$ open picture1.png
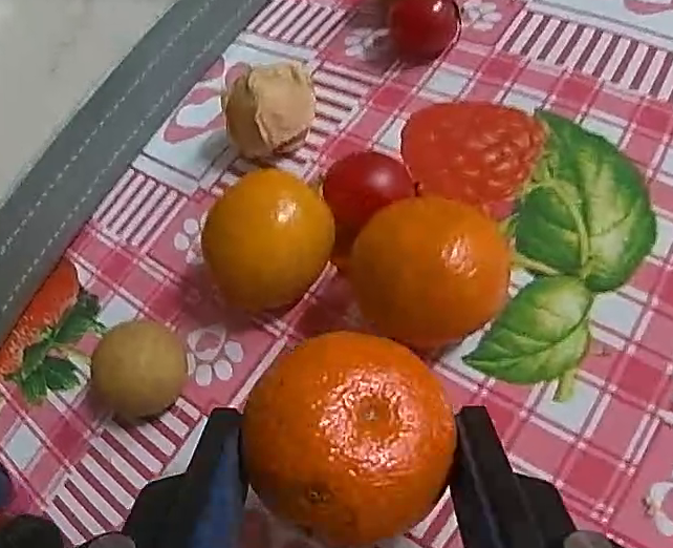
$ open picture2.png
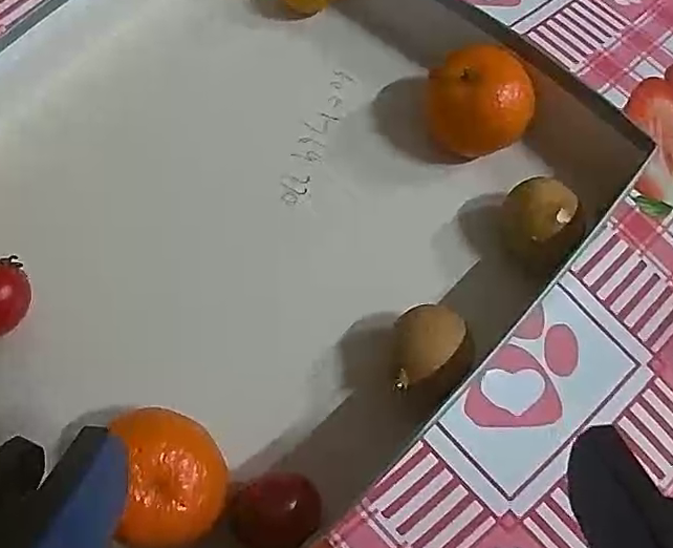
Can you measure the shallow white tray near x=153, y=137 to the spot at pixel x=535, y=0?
around 17.3 centimeters

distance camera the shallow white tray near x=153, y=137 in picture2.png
around 23.1 centimeters

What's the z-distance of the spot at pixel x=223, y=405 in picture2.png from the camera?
around 19.1 centimeters

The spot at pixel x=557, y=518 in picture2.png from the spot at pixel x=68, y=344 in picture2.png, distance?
around 16.4 centimeters

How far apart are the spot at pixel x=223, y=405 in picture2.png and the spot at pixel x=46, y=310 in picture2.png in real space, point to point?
around 7.3 centimeters

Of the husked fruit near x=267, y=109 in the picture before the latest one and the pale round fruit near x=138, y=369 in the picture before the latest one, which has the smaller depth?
the pale round fruit

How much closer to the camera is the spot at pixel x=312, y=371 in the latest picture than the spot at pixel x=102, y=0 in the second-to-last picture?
10.4 centimeters

